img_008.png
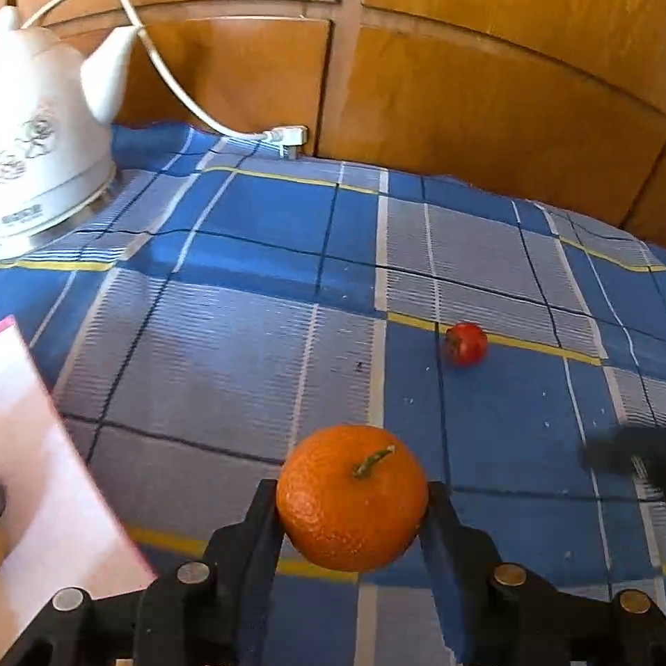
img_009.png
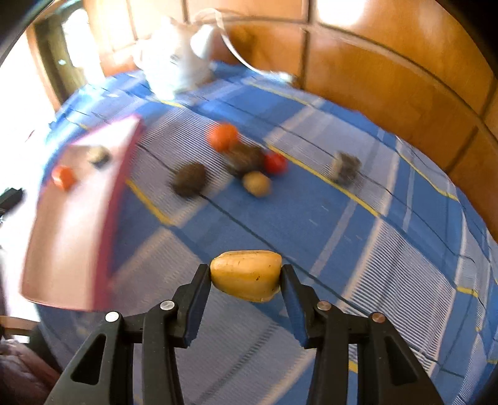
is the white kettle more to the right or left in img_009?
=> Left.
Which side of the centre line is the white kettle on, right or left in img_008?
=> Left.
